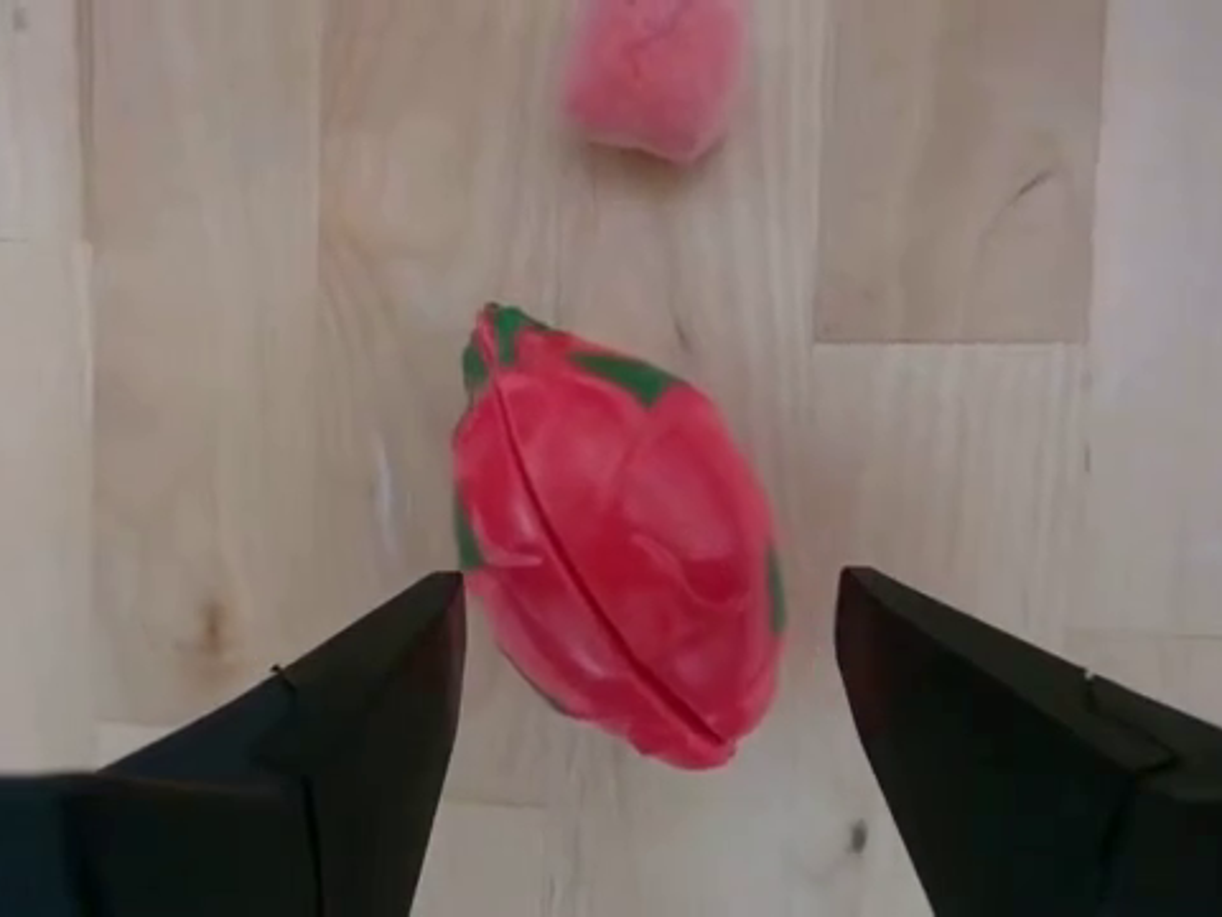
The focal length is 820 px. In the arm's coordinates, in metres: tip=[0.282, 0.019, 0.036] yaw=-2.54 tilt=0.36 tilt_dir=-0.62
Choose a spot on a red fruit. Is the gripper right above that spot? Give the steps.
Red fruit: at (617, 561)
Spot straight below the gripper: (649, 600)
Offset right in the image ≈ -0.005 m
Offset up in the image ≈ 0.005 m
Image right, in the arm's axes = (cos(yaw), sin(yaw)) = (cos(-2.54), sin(-2.54)) = (-0.824, -0.566)
Image up, in the arm's axes = (-sin(yaw), cos(yaw)) = (0.566, -0.824)
Move = offset right × image right + offset up × image up = -0.005 × (-0.824, -0.566) + 0.005 × (0.566, -0.824) = (0.007, -0.001) m
Goal = tip + move = (0.282, 0.019) + (0.007, -0.001) = (0.289, 0.018) m
Distance to move = √(0.007² + (-0.001)²) = 0.007 m
Lined up (within 0.02 m)? 0.007 < 0.02, so yes
